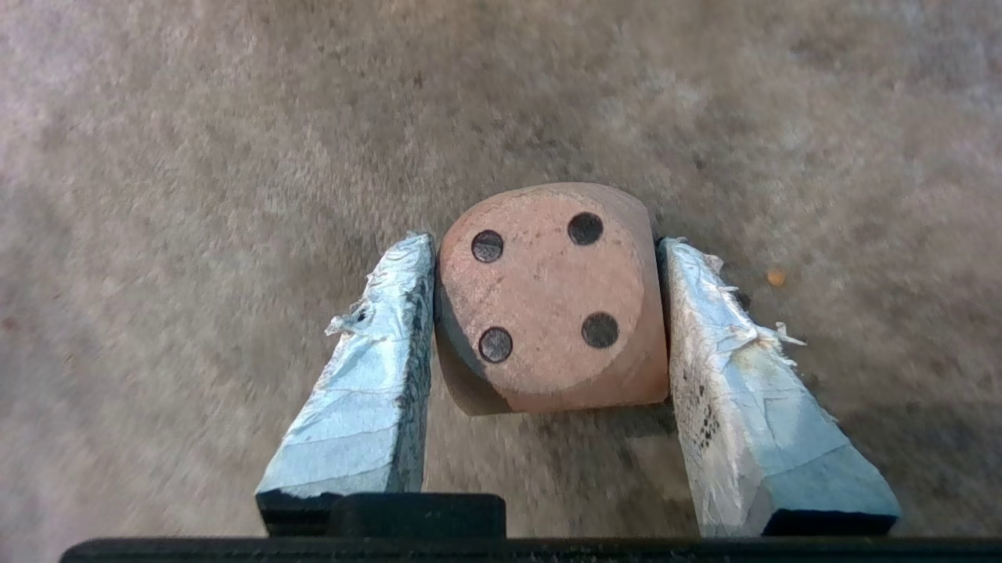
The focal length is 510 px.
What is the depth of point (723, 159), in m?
0.130
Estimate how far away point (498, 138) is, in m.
0.153
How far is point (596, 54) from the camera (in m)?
0.142
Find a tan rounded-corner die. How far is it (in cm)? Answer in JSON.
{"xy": [553, 300], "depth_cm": 11.5}
